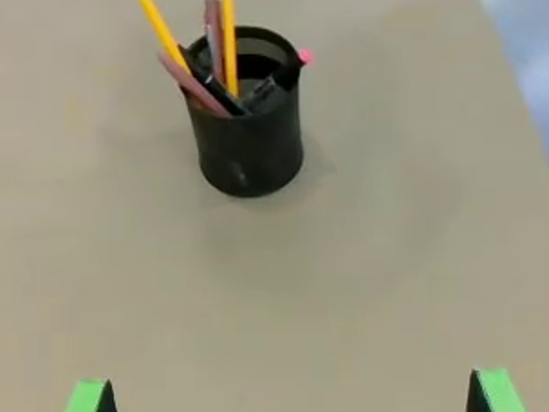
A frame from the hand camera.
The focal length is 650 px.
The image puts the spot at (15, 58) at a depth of 58.7 cm.
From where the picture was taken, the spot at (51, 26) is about 60.6 cm away.
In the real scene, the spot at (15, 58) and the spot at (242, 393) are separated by 38.7 cm, point to point.
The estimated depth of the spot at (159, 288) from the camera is 46.0 cm.
